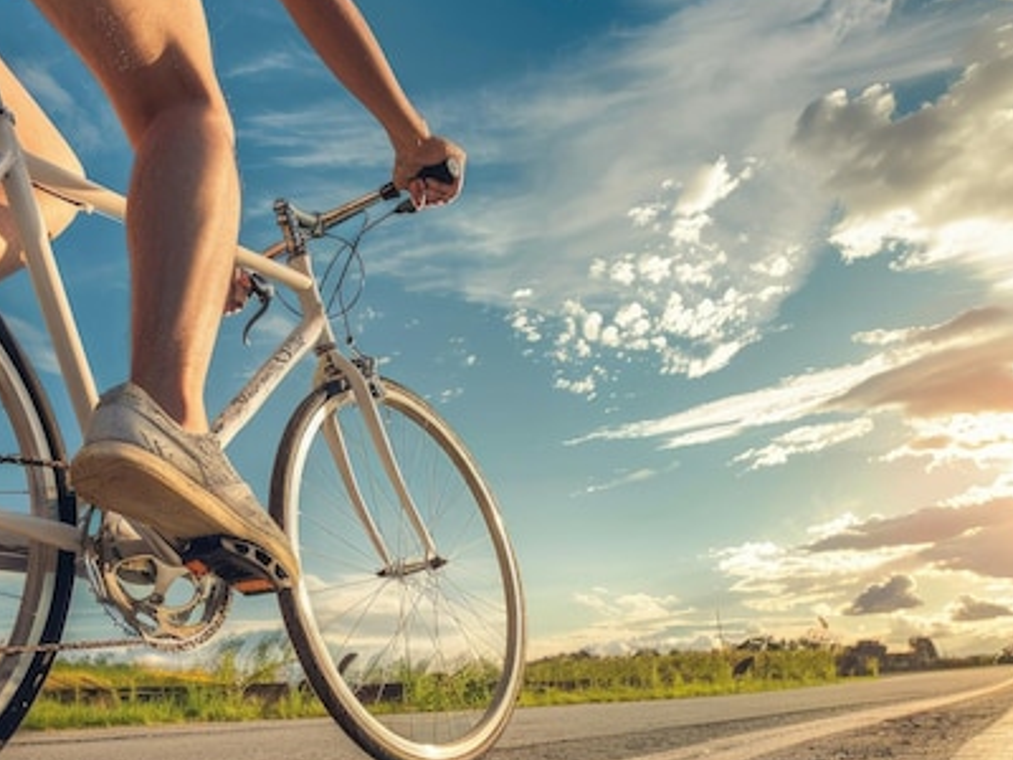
[INFO] camera proximity the handlebar vs the shoe sole at (160, 497): the shoe sole
[INFO] camera proximity the spot at (196, 290) vs the front fork: the spot at (196, 290)
[INFO] camera-to-spot at (59, 556) distance: 4.3 ft
[INFO] the spot at (160, 229) distance from lens: 4.0 ft
[INFO] depth at the spot at (155, 216): 4.0 ft
[INFO] the handlebar at (348, 211) distance from the shoe sole at (160, 497): 3.3 ft
